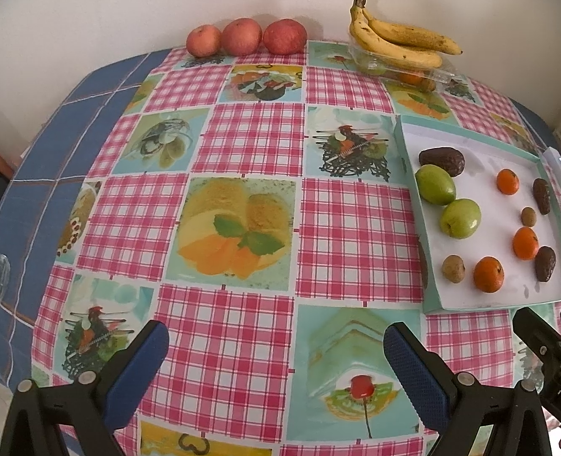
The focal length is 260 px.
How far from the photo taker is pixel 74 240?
0.243 meters

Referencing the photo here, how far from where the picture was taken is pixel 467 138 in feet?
0.925

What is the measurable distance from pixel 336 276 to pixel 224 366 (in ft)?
0.405

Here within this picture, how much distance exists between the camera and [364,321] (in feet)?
0.667

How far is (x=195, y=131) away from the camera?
0.309 metres

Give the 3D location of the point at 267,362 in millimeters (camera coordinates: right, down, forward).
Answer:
(-10, 107, 187)

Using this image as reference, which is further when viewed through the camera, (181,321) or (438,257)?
(438,257)

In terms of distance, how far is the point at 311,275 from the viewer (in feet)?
0.734

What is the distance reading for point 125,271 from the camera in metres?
0.226

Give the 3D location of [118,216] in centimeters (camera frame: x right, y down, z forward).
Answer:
(-18.5, -1.6, 25.5)

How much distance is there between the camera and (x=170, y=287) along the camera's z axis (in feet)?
0.718

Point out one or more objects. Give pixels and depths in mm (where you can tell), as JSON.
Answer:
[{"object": "round table", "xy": [71, 118], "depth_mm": 369}, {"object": "shallow teal-edged white tray", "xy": [404, 139]}, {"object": "clear plastic box", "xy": [409, 71]}]

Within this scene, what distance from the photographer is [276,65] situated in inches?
14.90

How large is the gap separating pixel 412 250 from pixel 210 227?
0.657 ft

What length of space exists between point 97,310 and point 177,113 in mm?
280

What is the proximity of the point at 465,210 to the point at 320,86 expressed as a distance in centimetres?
26.2

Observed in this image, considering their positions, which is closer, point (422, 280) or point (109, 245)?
point (422, 280)

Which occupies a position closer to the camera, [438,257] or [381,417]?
[381,417]
